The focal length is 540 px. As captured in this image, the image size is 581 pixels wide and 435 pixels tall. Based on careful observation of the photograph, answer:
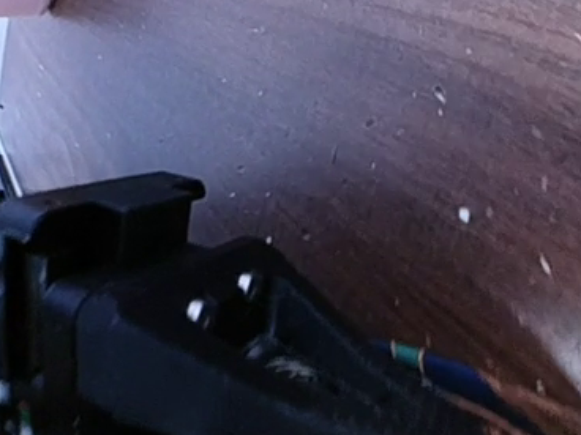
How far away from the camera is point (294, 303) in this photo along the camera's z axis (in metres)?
0.13

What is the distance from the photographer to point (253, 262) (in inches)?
5.27

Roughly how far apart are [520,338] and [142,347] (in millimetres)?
77

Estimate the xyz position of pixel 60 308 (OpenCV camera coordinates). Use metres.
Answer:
(-0.045, 0.017, 0.096)

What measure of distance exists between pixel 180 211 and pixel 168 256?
0.038ft

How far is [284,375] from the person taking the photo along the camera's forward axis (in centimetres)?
10.0

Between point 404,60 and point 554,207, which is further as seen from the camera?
point 404,60

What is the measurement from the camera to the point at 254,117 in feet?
0.57

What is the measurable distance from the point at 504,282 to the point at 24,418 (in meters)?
0.11

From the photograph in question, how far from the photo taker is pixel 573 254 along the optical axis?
0.10m

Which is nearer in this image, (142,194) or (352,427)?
(352,427)

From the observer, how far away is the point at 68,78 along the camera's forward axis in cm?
32.8

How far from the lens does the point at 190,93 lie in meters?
0.20

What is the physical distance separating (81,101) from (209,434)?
10.51 inches

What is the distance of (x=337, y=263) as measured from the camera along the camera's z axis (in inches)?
5.78

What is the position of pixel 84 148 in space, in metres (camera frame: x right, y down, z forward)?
(-0.123, -0.042, 0.304)

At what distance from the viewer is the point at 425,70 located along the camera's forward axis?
12.1 centimetres

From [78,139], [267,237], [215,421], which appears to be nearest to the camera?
[215,421]

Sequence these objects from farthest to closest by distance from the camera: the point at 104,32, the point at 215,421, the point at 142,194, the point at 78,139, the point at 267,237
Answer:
the point at 78,139
the point at 104,32
the point at 267,237
the point at 142,194
the point at 215,421

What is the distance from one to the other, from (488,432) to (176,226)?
0.284 ft

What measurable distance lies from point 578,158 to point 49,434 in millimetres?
123

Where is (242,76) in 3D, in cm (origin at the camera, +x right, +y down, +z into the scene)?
(-1.6, -4.8, 17.7)
